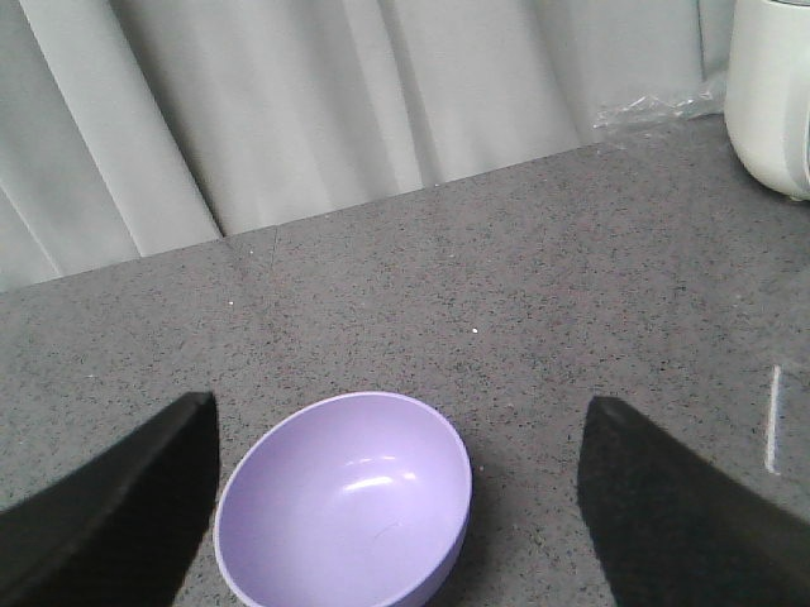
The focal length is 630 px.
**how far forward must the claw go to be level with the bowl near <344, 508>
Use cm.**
19.2

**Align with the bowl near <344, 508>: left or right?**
left

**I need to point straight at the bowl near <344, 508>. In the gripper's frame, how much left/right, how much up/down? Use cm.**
3.2 left; 18.1 down

